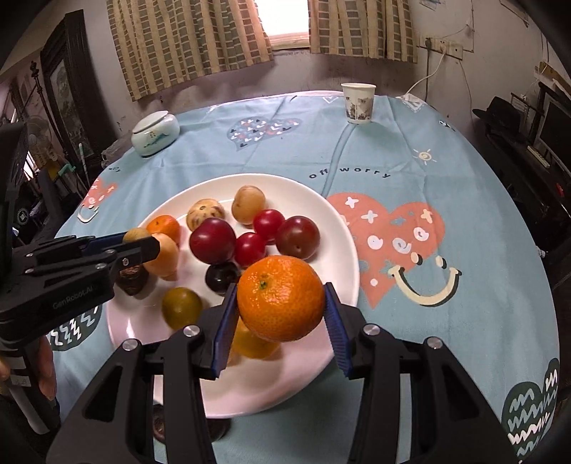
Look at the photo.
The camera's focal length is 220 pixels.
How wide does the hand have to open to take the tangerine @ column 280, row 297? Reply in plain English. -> Around 0.042 m, I'd say.
